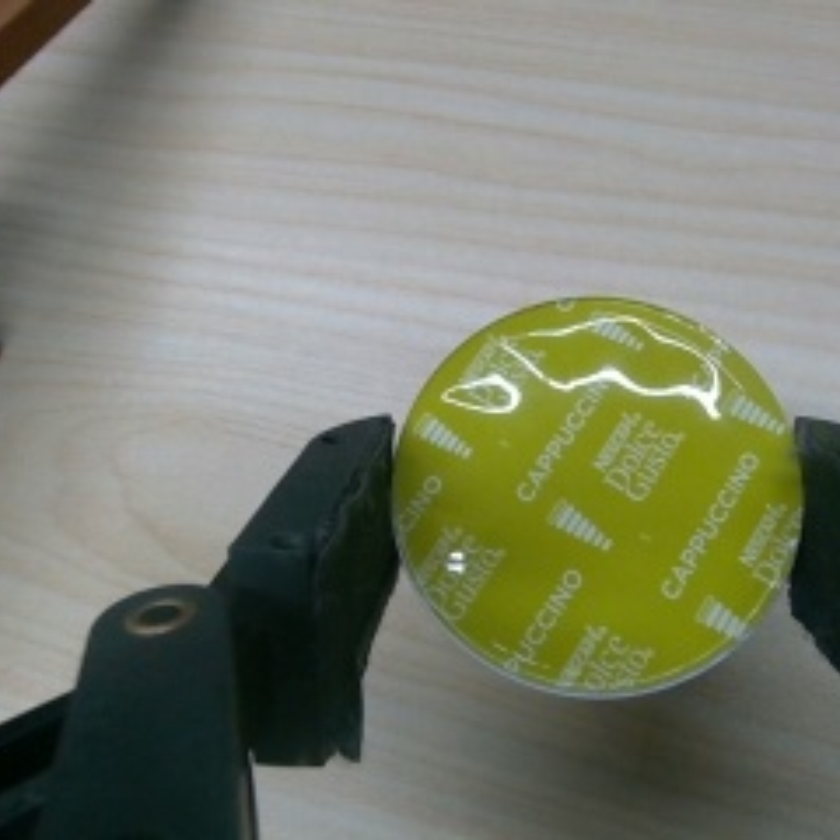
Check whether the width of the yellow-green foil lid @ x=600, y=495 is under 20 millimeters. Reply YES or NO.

NO

